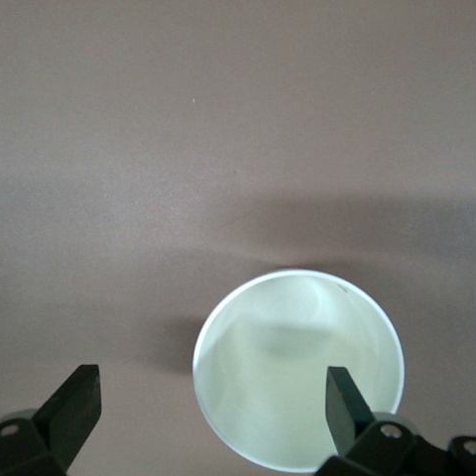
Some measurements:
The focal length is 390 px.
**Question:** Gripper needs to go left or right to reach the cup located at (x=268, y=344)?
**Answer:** Right.

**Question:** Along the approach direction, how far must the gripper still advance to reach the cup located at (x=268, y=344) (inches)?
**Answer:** Roughly 2 inches.

